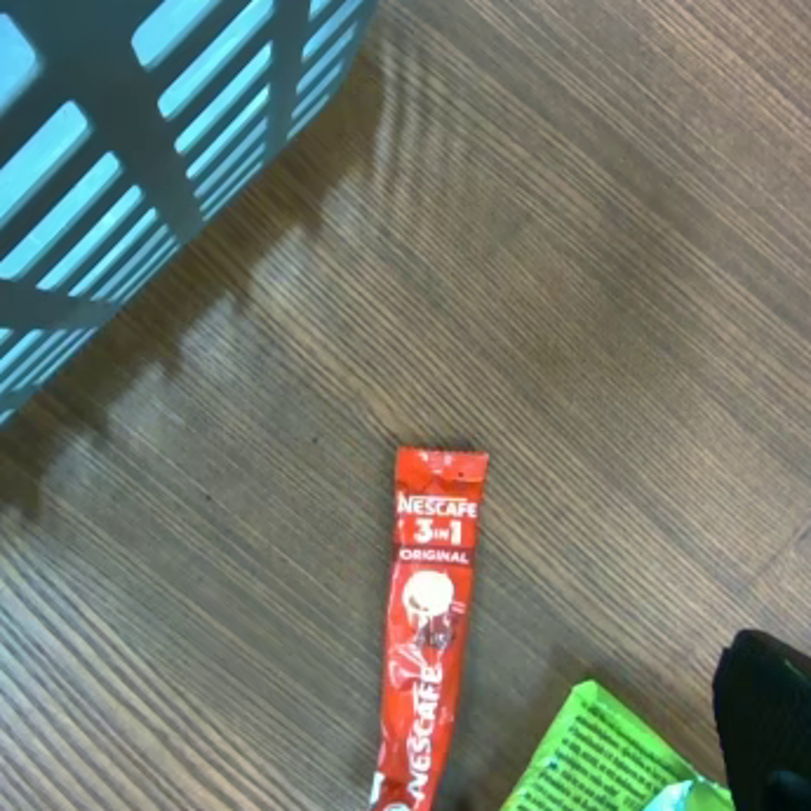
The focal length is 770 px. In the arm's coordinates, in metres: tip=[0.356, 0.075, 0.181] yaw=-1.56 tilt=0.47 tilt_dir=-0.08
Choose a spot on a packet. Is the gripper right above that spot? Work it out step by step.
Packet: at (440, 476)
Where the gripper would land: (313, 498)
Error right in the image ~ 0.047 m
Error up in the image ~ 0.009 m
Image right, in the arm's axes = (cos(yaw), sin(yaw)) = (cos(-1.56), sin(-1.56)) = (0.011, -1.000)
Image up, in the arm's axes = (-sin(yaw), cos(yaw)) = (1.000, 0.011)
Move = error right * image right + error up * image up = 0.047 * (0.011, -1.000) + 0.009 * (1.000, 0.011) = (0.010, -0.047) m
Target = tip + move = (0.356, 0.075) + (0.010, -0.047) = (0.366, 0.028) m
Length of the move = sqrt(0.010**2 + (-0.047)**2) = 0.048 m
Lined up (within 0.02 m)? 0.048 >= 0.02, so no
